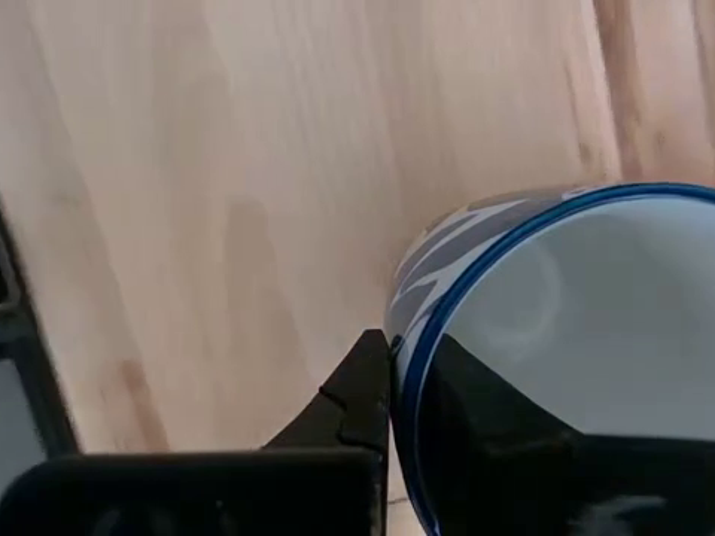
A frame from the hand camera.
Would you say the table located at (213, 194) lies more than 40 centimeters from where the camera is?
No.
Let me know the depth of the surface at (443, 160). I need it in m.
0.220 meters.
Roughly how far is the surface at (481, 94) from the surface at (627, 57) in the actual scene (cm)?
7.2 centimeters.
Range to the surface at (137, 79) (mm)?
213 millimeters.
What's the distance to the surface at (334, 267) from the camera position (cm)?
22.8 centimeters.
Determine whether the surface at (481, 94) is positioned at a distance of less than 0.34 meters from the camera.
Yes.
